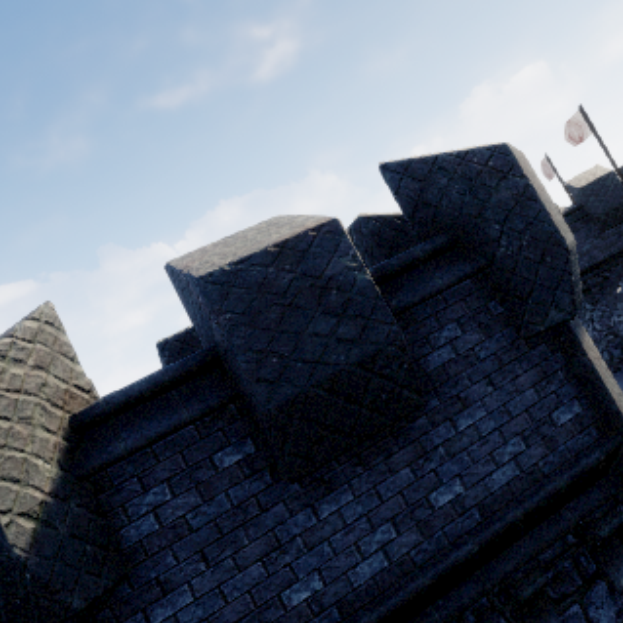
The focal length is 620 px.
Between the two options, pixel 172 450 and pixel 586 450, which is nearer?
pixel 172 450

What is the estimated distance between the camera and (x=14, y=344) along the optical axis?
16.2ft

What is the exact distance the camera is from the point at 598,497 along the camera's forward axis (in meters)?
6.06

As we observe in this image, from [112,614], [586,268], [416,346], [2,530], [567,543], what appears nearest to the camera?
[2,530]

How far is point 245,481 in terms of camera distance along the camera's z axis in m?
5.22

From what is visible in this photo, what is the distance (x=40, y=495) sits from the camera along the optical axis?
179 inches

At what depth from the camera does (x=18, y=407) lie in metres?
4.71

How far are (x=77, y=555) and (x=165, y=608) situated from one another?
0.82m

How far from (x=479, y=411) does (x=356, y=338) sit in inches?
61.3

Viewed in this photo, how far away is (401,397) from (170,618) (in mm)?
2461

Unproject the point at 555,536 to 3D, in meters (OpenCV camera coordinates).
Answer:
(2.25, 2.05, 5.87)

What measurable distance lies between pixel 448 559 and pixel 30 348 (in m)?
3.88

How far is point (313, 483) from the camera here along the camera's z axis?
17.6ft

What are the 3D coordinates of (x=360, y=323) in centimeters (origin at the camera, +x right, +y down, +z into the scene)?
(41, 9, 520)

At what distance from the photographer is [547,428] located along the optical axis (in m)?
6.01

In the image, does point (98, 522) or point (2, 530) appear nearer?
point (2, 530)

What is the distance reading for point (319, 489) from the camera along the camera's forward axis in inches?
211

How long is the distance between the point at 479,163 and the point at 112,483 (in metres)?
4.39

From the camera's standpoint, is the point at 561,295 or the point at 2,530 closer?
the point at 2,530

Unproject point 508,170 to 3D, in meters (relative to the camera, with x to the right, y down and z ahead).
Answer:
(1.91, -1.37, 5.95)

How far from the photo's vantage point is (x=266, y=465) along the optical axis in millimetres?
5293

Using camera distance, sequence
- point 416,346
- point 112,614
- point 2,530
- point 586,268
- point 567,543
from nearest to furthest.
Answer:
point 2,530
point 112,614
point 416,346
point 567,543
point 586,268

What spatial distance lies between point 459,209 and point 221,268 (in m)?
2.60
